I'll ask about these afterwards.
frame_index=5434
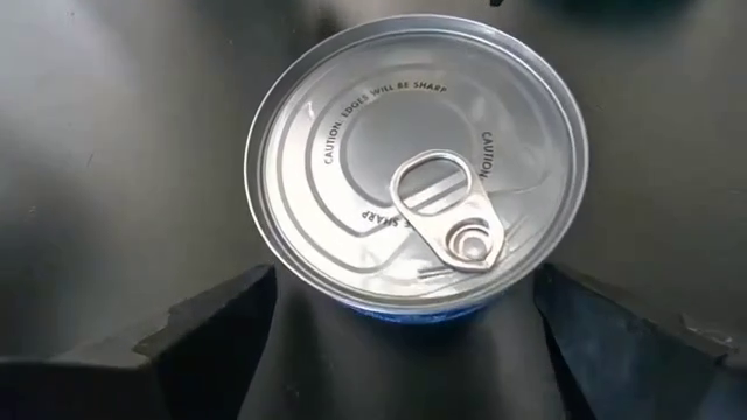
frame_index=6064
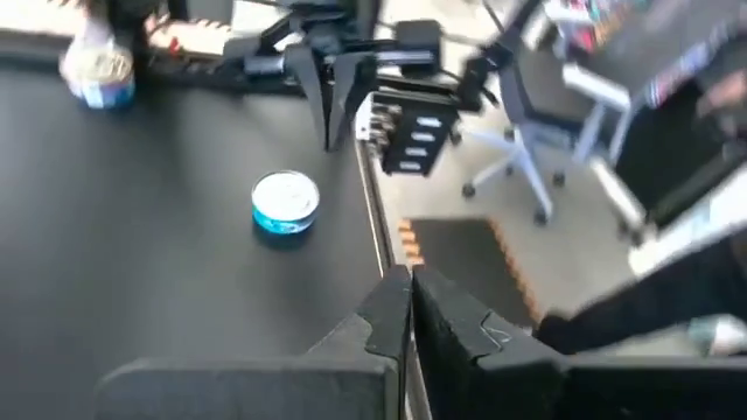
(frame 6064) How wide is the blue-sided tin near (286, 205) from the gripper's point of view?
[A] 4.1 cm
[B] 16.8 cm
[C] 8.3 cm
C

